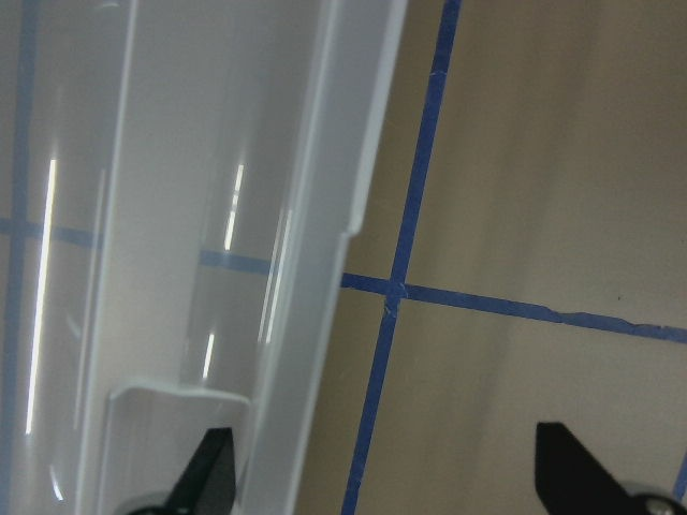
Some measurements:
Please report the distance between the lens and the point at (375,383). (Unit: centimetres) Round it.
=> Close to 34 centimetres.
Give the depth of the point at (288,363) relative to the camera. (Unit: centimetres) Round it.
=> Estimated at 33 centimetres.
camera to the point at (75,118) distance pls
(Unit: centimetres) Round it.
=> Roughly 29 centimetres.
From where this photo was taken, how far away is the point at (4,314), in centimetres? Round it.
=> 32 centimetres or so.
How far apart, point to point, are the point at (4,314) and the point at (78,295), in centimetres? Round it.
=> Around 5 centimetres, point to point.
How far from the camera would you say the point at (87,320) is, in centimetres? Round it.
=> About 32 centimetres from the camera.
